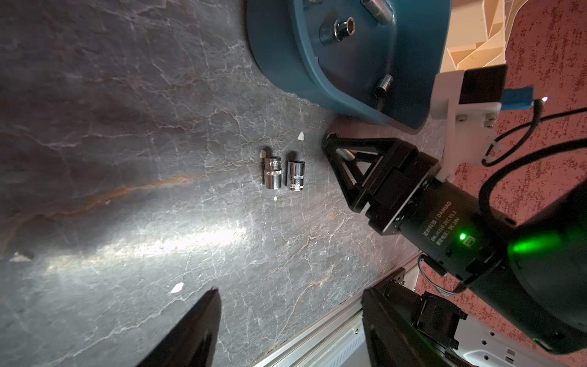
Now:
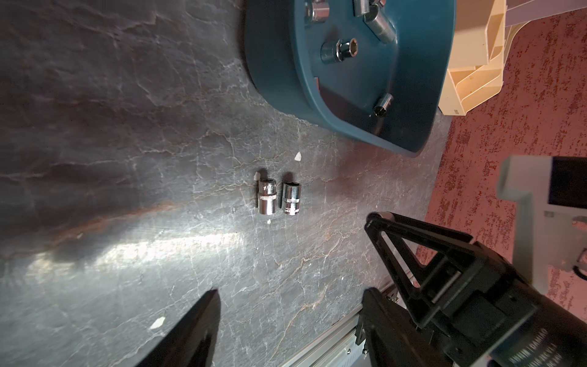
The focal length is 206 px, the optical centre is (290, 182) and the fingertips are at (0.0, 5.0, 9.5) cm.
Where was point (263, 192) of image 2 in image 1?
[269, 167]
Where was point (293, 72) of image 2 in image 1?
[295, 50]
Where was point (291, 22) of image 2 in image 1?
[290, 2]
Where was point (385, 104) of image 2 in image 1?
[385, 84]
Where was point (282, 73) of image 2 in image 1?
[285, 51]
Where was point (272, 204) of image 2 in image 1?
[278, 179]
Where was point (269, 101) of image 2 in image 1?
[272, 80]
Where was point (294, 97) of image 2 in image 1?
[297, 72]
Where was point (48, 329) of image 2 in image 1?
[84, 285]
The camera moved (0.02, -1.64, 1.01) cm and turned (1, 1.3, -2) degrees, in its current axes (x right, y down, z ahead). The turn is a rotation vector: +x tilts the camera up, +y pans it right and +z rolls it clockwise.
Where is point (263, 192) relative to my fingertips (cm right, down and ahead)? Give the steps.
In image 1: (269, 167)
Lens distortion: small, but non-square pixels can throw off triangulation
Estimated depth ~ 16.3 cm
Right of the camera = (x - centre x) * depth / focal length = (263 - 290) * 16.3 / 206 = -2.1 cm
Down from the camera = (y - centre y) * depth / focal length = (192 - 182) * 16.3 / 206 = 0.8 cm
Offset = (right, down, depth) - fingertips = (-2.1, 0.8, 16.3) - (0.0, 5.0, 9.5) = (-2.1, -4.2, 6.8) cm
Between the fingers? no
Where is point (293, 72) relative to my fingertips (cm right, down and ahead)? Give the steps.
In image 1: (295, 50)
Lens distortion: small, but non-square pixels can throw off triangulation
Estimated depth ~ 10.3 cm
Right of the camera ~ 0.1 cm
Down from the camera ~ -5.1 cm
Offset = (right, down, depth) - fingertips = (0.1, -5.1, 10.3) - (0.0, 5.0, 9.5) = (0.1, -10.1, 0.8) cm
Between the fingers? no
